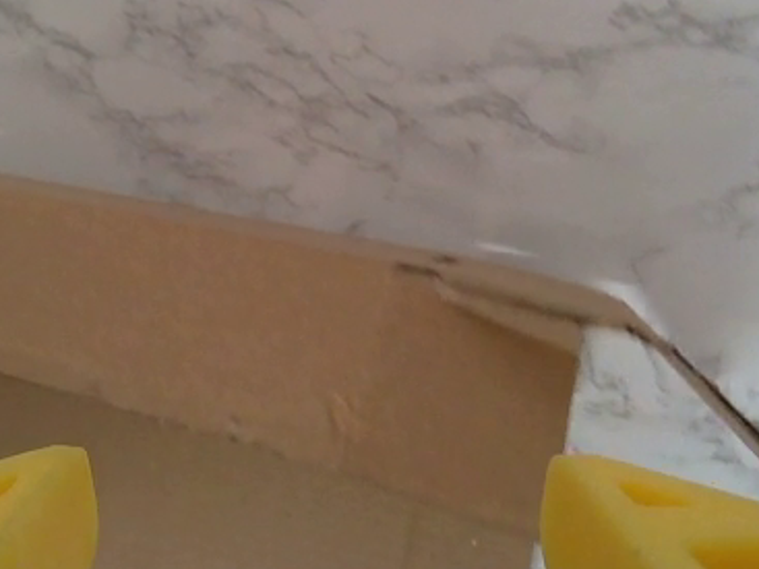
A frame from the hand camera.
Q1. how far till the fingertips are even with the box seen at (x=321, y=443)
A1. 0.054 meters

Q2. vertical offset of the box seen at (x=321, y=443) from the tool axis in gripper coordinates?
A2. 0.043 meters down

